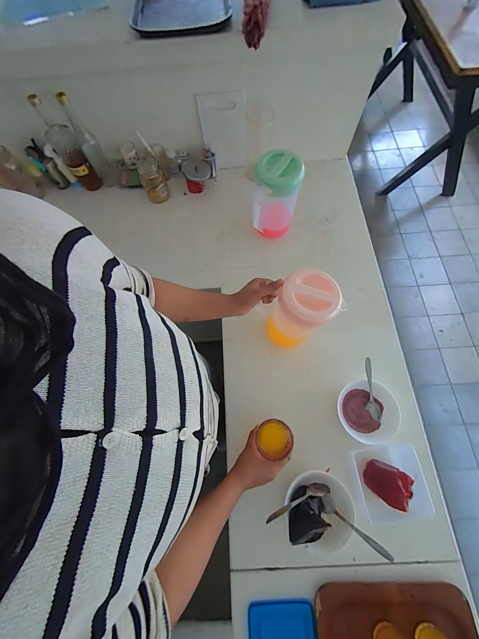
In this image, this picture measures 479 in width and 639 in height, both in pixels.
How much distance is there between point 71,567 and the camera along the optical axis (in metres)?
0.162

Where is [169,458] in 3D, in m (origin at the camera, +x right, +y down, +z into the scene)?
(-0.069, 0.136, 0.239)

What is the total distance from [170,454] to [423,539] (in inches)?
27.06

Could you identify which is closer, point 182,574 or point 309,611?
point 182,574

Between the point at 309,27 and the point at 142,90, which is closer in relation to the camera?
the point at 309,27

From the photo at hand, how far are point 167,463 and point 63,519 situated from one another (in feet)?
0.282

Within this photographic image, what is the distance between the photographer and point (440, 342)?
1415 millimetres

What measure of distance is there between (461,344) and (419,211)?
38.93 inches

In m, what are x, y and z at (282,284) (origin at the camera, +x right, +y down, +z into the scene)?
(0.091, -0.074, 0.513)

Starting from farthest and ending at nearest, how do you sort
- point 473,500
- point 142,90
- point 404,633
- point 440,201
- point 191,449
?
point 440,201
point 473,500
point 142,90
point 404,633
point 191,449

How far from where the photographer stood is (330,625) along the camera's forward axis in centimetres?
48.3

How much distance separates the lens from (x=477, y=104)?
1.264 metres

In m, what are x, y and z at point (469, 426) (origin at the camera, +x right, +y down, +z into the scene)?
(1.185, 0.549, 1.252)

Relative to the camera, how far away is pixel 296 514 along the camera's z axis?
536mm

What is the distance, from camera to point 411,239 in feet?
5.418

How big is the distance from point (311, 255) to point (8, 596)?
0.830 meters

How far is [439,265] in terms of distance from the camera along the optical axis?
157.4 centimetres

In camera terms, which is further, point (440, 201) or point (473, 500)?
point (440, 201)

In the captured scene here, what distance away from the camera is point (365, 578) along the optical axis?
1.701ft

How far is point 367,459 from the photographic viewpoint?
578mm

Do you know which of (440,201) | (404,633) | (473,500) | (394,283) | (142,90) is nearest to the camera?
(404,633)

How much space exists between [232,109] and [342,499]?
1.080 meters

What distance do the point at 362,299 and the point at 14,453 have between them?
0.786 meters
